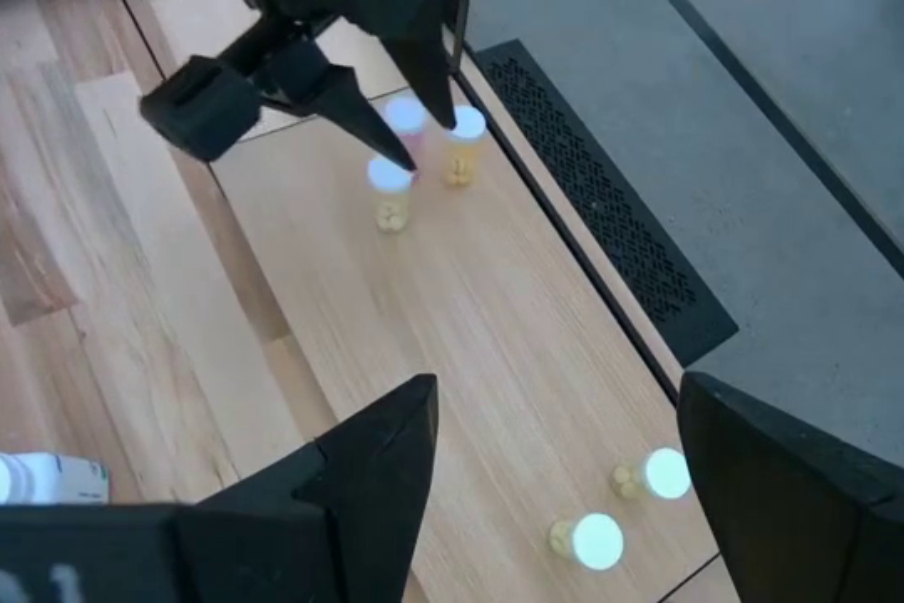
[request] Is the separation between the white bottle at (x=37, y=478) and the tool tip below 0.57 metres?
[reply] yes
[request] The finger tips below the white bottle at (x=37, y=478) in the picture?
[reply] no
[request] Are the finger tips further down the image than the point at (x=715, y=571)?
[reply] no
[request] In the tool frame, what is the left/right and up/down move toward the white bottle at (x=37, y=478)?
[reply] left: 0.252 metres / down: 0.123 metres
